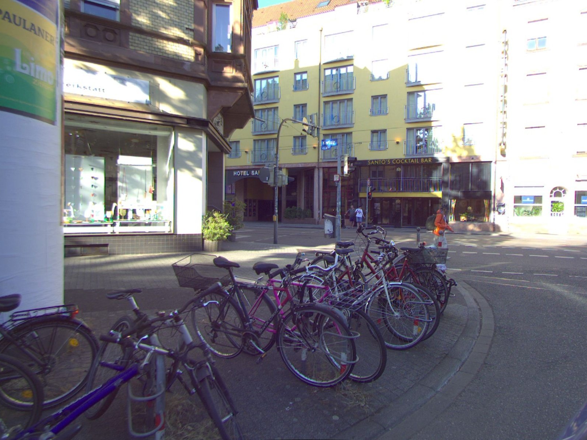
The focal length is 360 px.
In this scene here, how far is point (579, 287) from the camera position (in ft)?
22.4

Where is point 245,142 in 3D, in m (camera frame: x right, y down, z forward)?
(-4.53, -7.09, 34.49)

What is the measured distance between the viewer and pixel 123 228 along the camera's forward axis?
9154 mm

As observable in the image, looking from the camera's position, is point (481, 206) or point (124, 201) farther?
point (481, 206)

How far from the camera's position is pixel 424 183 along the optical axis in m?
27.9

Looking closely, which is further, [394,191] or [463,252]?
[394,191]

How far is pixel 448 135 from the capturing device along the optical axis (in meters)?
26.7

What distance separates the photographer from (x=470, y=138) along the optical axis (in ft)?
85.8

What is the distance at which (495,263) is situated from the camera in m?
9.69

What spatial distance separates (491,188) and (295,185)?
1986cm

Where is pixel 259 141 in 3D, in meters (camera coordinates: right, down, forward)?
(-3.19, -7.03, 33.96)

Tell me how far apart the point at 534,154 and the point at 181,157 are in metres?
24.5

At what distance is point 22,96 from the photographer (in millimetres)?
3085

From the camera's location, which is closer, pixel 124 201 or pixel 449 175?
pixel 124 201

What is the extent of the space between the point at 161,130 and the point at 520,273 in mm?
9540

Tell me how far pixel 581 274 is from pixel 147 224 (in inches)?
414

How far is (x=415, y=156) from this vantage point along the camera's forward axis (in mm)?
27496

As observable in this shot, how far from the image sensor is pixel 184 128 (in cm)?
970

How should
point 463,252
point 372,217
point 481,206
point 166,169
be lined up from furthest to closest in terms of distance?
point 372,217
point 481,206
point 463,252
point 166,169

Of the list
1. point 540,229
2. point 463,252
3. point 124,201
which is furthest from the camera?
point 540,229

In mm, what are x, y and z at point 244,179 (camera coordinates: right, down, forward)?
(-5160, -4079, 38280)

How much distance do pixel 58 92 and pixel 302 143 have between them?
29462 mm

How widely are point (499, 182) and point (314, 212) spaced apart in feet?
47.7
